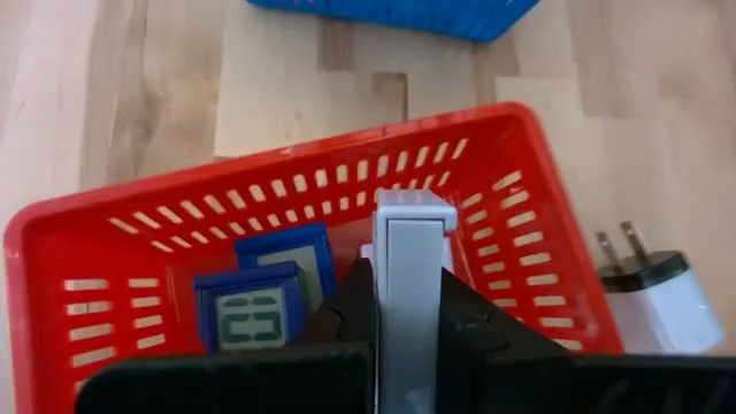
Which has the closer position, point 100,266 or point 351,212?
point 100,266

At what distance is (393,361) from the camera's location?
78 millimetres

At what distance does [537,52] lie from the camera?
0.188 metres

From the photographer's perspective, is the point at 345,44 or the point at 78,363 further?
the point at 345,44

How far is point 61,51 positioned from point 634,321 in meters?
0.271

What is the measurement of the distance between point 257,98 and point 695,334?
7.83 inches

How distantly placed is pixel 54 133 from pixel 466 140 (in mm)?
172

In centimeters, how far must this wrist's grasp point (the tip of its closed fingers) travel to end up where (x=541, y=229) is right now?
4.6

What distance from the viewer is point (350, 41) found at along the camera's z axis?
0.180 meters

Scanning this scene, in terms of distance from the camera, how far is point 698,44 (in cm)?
19.7

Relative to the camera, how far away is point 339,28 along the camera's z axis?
18.1 cm

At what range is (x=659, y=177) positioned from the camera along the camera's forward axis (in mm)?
178

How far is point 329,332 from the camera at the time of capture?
0.065 metres

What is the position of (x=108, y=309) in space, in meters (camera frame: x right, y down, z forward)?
(-0.084, 0.032, 0.118)

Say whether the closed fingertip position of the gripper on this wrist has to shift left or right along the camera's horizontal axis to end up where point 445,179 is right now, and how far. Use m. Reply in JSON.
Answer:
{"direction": "right", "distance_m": 0.020}

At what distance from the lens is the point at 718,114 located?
0.620 ft

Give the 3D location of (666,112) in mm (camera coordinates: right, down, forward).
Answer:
(150, -50, 187)

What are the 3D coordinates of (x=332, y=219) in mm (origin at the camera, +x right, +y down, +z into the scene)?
(-16, 4, 154)

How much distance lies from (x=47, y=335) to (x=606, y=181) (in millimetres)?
216

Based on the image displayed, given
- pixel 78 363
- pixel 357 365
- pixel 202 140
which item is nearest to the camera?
pixel 357 365

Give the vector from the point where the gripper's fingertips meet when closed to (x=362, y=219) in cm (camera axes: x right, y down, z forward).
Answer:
(-1.4, -1.5, 5.2)

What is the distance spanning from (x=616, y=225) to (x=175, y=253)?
19.3 cm

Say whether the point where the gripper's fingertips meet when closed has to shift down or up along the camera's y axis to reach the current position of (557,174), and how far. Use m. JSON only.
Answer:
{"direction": "up", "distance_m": 0.030}

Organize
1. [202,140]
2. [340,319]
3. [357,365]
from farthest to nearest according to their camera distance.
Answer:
[202,140] → [340,319] → [357,365]

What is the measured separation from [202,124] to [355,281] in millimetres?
117

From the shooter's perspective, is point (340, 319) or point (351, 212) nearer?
point (340, 319)

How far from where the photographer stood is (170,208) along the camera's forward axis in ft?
0.370
